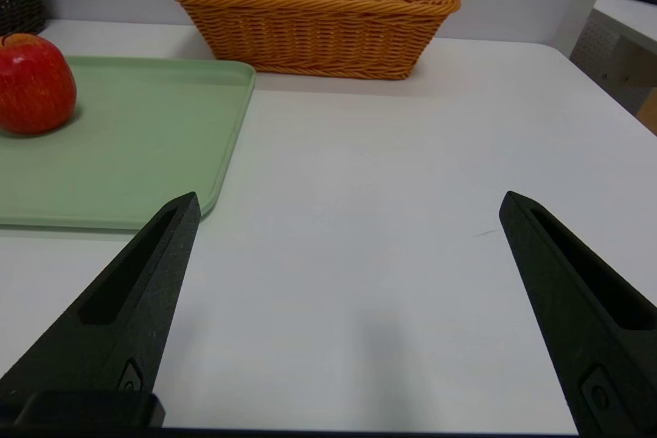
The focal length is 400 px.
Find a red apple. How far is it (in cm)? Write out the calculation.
Pixel: (12, 70)
Edges: (4, 37), (28, 134)
Size in the image = sqrt((28 - 4)**2 + (134 - 37)**2) = 100 px
Actual size ~ 7.6 cm
Depth = focal length * actual size / size in the image = 400 * 7.6 / 100 = 30.4 cm
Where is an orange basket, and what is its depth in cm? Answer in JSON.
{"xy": [348, 38], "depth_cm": 40.9}
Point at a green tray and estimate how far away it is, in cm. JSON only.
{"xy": [139, 151], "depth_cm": 32.8}
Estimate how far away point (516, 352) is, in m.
0.206
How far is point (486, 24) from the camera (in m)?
0.558
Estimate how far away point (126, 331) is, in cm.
7.2
